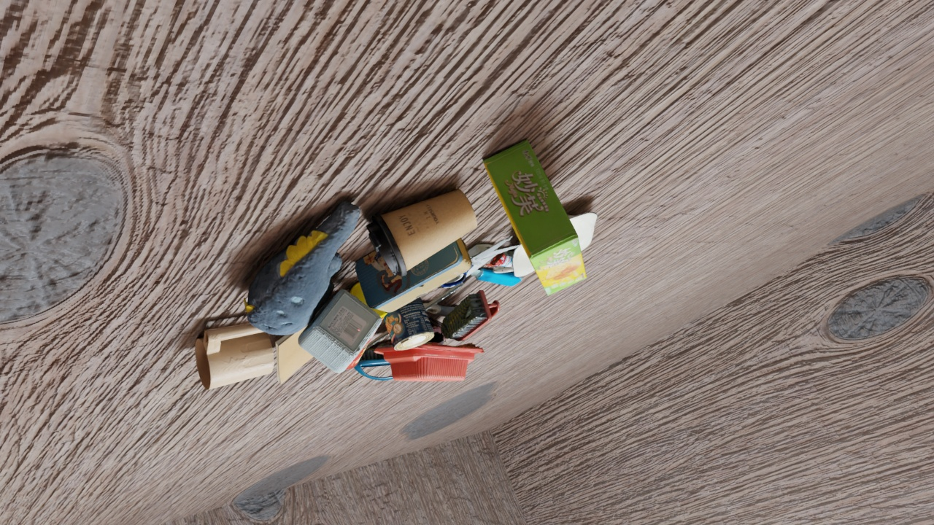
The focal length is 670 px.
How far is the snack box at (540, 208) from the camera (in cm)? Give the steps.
Edges: (503, 149), (572, 285)
Physical size parallel to the image plane: about 21.5 cm
Size in the image = sqrt((572 - 503)^2 + (285 - 149)^2) = 153 px
Distance = focal length * physical size / size in the image = 670 * 21.5 / 153 = 94.2 cm
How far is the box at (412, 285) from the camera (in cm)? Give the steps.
Edges: (352, 294), (462, 240)
Physical size parallel to the image plane: about 18.5 cm
Size in the image = sqrt((462 - 352)^2 + (294 - 240)^2) = 123 px
Distance = focal length * physical size / size in the image = 670 * 18.5 / 123 = 100.8 cm
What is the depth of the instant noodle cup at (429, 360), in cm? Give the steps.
Edges: (374, 351), (483, 351)
Physical size parallel to the image plane: about 22.2 cm
Size in the image = 483 - 374 = 109 px
Distance = focal length * physical size / size in the image = 670 * 22.2 / 109 = 136.5 cm
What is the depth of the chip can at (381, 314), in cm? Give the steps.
Edges: (359, 281), (355, 366)
Physical size parallel to the image plane: about 15.0 cm
Size in the image = sqrt((359 - 355)^2 + (366 - 281)^2) = 85 px
Distance = focal length * physical size / size in the image = 670 * 15.0 / 85 = 118.2 cm
